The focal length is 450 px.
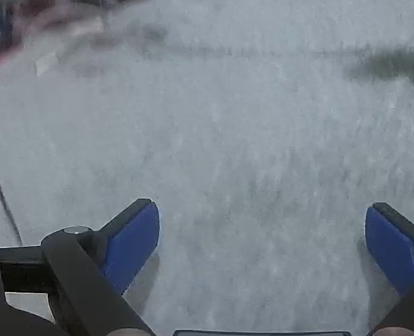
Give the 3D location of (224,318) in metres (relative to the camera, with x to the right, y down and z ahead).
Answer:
(0.005, 0.050, 0.143)

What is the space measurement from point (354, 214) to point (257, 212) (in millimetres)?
37

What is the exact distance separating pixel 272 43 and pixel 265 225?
6.52 inches

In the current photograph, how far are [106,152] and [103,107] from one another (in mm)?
45

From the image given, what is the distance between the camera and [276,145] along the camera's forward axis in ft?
0.662

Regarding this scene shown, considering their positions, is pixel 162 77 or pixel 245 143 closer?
pixel 245 143

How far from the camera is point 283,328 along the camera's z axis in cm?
13.7

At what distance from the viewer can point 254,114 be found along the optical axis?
227 mm

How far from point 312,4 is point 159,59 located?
142mm

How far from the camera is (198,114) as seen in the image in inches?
9.31

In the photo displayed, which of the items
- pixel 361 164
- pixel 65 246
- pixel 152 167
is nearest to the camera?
pixel 65 246

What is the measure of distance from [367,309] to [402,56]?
146 mm

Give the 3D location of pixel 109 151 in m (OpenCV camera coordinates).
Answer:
(-0.048, -0.007, 0.219)

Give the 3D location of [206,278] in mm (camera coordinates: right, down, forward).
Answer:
(-1, 39, 156)

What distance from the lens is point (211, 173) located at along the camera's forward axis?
197 mm

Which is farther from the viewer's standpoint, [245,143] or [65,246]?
[245,143]

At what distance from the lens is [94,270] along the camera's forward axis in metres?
0.087

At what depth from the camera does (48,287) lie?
0.094 metres

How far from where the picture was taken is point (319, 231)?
0.162m

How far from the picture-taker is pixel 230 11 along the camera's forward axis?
361mm

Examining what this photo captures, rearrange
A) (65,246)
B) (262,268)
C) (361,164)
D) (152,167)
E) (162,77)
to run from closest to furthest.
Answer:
1. (65,246)
2. (262,268)
3. (361,164)
4. (152,167)
5. (162,77)

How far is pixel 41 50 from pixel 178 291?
241mm
